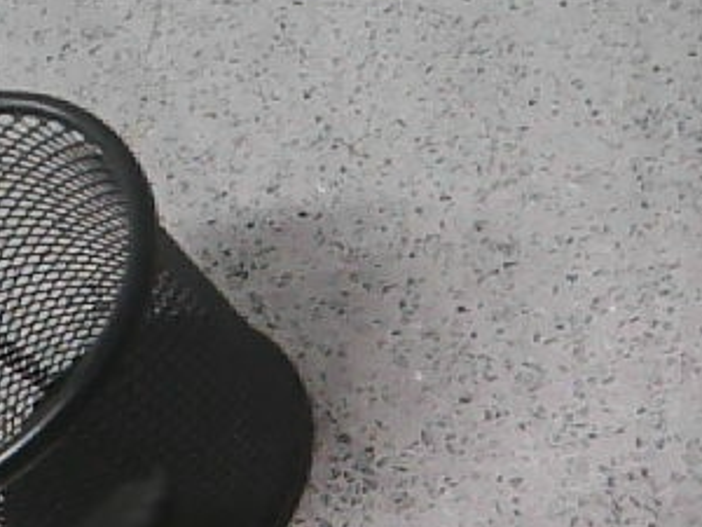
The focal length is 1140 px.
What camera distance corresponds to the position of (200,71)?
1.206 ft

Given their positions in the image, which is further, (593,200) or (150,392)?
(593,200)

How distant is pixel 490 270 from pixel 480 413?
40 millimetres

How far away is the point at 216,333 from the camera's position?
0.250 metres

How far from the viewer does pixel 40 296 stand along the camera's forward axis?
29.6 cm

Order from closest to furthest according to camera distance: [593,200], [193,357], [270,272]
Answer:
[193,357], [593,200], [270,272]

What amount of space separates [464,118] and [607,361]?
8.8cm

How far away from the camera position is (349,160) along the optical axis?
33.1 cm

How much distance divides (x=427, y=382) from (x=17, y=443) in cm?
11.7

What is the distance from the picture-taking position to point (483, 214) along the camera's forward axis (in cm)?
30.7

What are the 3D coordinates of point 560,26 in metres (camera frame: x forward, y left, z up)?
(0.331, -0.061, 0.069)

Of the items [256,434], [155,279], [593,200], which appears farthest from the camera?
[593,200]

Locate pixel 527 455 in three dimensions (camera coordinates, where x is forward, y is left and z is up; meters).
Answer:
(0.269, -0.042, -0.045)

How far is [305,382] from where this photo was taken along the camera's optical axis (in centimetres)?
29.8

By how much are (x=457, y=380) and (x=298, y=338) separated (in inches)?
1.84

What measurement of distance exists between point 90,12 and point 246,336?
0.172 metres

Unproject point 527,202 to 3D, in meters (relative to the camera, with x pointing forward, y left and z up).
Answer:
(0.304, -0.047, 0.016)

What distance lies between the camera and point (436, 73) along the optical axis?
33.7 cm

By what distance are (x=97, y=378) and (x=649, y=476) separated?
0.419ft

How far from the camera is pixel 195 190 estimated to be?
34.3 centimetres

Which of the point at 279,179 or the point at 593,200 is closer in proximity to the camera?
the point at 593,200

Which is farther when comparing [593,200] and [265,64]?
[265,64]

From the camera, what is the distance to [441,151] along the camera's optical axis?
322 millimetres
